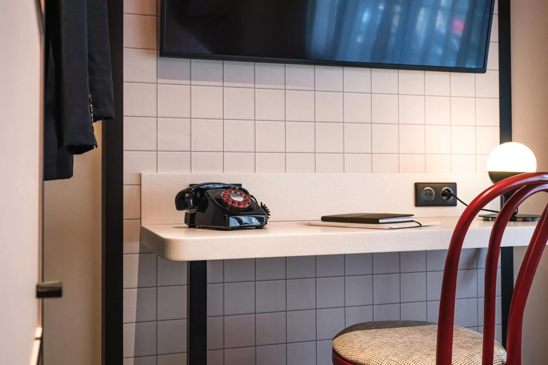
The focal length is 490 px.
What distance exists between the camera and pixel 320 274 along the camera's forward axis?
71.8 inches

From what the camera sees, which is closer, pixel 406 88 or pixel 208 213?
pixel 208 213

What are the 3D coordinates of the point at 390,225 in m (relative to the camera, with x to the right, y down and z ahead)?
(0.31, 0.11, 1.30)

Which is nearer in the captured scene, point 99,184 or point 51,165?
point 51,165

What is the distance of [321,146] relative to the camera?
1.81m

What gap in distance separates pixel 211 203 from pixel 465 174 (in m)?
1.09

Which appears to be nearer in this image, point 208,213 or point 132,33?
point 208,213

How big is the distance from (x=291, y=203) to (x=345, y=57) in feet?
1.87

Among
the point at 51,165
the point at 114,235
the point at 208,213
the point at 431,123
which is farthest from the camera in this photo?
the point at 431,123

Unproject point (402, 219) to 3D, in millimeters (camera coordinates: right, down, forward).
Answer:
(365, 106, 1391)

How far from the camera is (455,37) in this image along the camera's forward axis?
190 cm

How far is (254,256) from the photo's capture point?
3.72 ft

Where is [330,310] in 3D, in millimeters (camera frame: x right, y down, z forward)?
(211, 480, 1832)

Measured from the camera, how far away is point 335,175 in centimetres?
179

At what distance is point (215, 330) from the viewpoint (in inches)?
68.2

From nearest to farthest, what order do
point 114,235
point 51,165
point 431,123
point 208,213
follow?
point 51,165 < point 208,213 < point 114,235 < point 431,123

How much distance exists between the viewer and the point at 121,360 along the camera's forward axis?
1648mm

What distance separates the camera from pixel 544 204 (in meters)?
1.89

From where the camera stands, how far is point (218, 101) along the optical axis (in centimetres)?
172

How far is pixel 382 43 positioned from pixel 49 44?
1231 millimetres

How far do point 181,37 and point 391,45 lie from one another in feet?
2.55

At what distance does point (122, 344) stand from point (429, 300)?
1.16m

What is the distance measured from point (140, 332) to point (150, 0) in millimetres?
1128
